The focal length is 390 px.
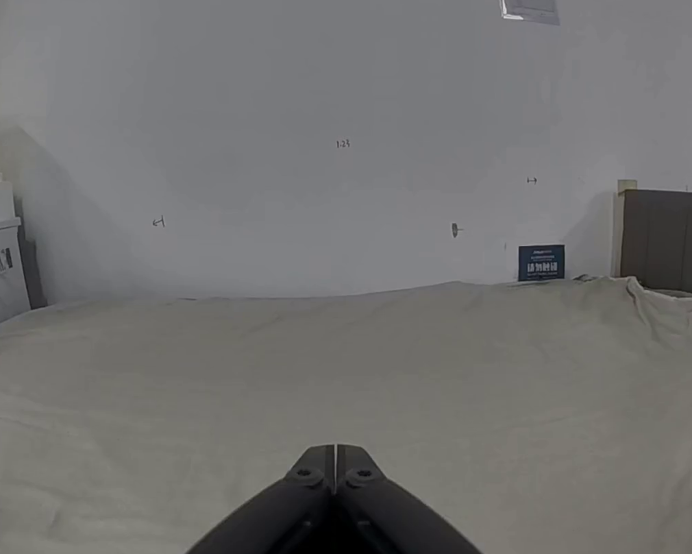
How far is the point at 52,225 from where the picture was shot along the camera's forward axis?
4.059ft

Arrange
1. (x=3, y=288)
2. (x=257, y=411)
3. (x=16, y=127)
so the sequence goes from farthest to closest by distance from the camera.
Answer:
(x=16, y=127) → (x=3, y=288) → (x=257, y=411)

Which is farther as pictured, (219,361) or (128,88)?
(128,88)

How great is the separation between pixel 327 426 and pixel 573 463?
31.8 cm

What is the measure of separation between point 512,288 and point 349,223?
1.773 feet

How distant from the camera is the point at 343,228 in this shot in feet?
3.975

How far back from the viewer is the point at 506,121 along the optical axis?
1.119 m

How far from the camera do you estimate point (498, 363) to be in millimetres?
636

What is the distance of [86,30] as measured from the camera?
41.96 inches

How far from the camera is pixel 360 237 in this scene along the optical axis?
121.5 centimetres

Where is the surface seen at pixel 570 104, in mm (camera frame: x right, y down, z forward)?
(760, -580, 1092)

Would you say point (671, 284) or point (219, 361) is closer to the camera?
point (219, 361)

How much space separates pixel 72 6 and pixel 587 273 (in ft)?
7.261

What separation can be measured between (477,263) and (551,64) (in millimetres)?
737

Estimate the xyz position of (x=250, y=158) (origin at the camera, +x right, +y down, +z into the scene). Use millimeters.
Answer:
(-301, -376, 1173)

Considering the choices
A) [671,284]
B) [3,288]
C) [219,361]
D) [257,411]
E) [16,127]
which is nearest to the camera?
[257,411]

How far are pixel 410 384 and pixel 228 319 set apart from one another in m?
0.538

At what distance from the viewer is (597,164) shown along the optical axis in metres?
1.128

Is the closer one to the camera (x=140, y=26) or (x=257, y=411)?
(x=257, y=411)

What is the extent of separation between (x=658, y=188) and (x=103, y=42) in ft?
6.983

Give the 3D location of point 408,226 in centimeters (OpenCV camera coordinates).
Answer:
(19.7, -15.8, 120.3)

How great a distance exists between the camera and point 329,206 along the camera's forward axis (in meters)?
1.199

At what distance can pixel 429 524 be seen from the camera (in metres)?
0.070
